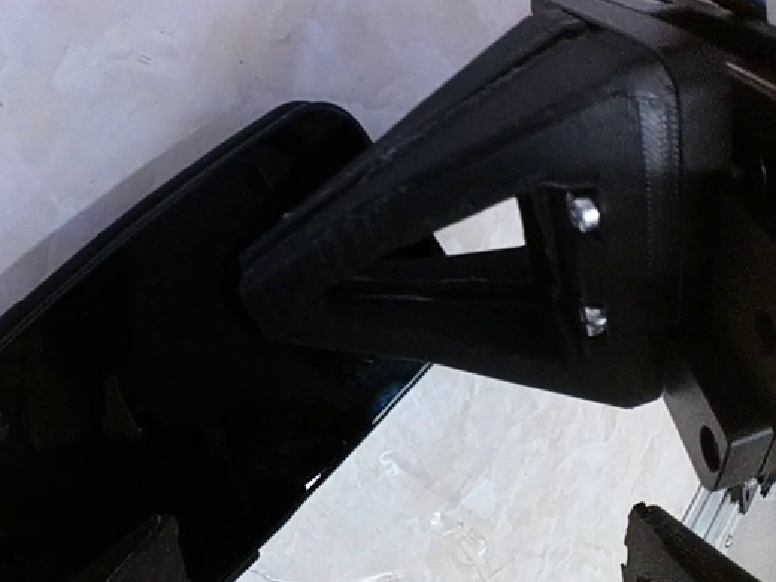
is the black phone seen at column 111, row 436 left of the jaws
Yes.
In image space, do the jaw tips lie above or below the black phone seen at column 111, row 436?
In the photo, the jaw tips are below the black phone seen at column 111, row 436.
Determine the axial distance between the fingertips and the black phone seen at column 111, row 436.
1.0 cm in the pointing direction.
